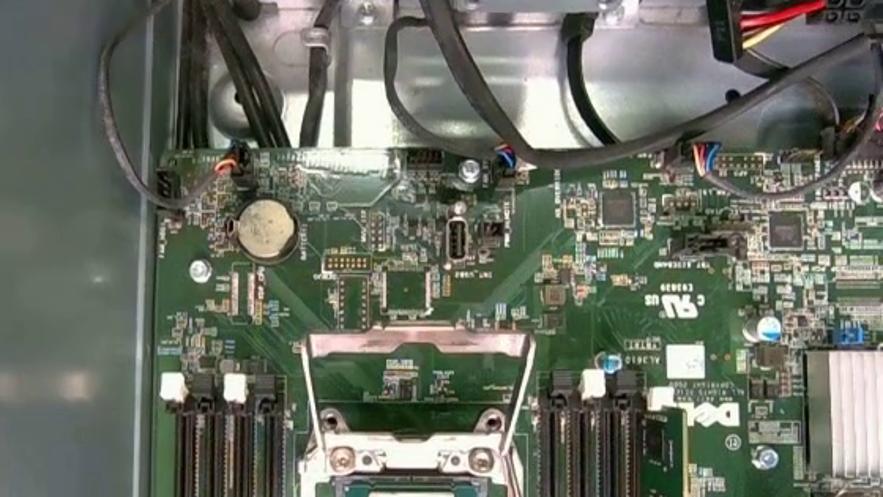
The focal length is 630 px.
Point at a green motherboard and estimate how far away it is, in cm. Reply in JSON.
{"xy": [622, 324], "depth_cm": 21.6}
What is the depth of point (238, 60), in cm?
23.2
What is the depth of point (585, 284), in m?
0.217
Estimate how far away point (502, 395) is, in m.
0.215
